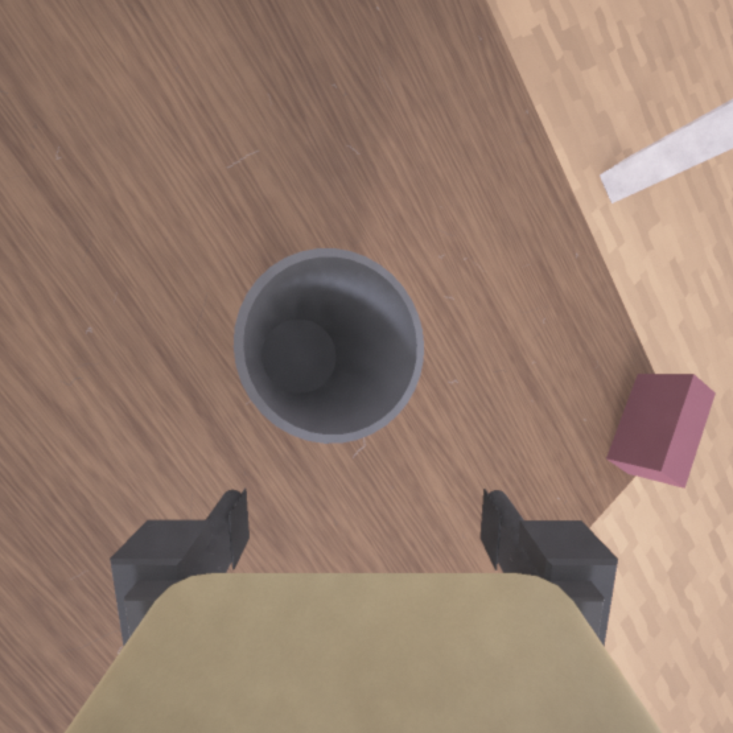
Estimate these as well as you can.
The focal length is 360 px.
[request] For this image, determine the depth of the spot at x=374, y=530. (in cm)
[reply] 22.0
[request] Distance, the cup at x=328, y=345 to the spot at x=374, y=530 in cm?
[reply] 11.7
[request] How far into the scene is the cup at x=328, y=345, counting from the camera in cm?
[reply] 20.8
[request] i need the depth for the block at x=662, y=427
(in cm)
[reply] 26.4
